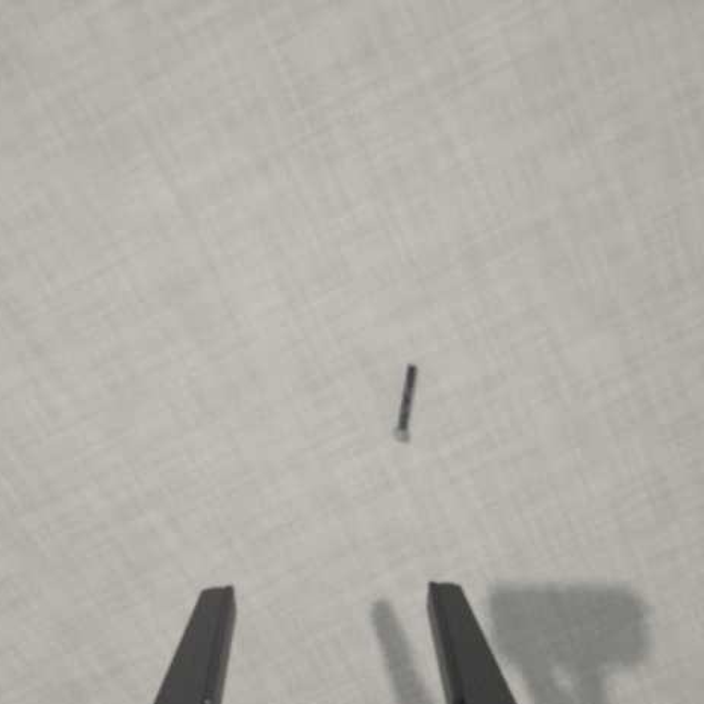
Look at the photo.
[request] How far is it, along the gripper's heading, from the fingertips to the bolt at (404, 403)? Answer in millimetres. No need to be exact. Format: JSON
[reply] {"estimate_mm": 115}
[request] How far is it, along the gripper's heading, from the fingertips to point (221, 545)? Answer in millimetres. No need to be exact. Format: JSON
[reply] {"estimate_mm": 100}
[request] How far is it, along the gripper's heading, from the fingertips to point (680, 286)? Answer in millimetres. No need to be exact. Format: JSON
[reply] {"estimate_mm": 138}
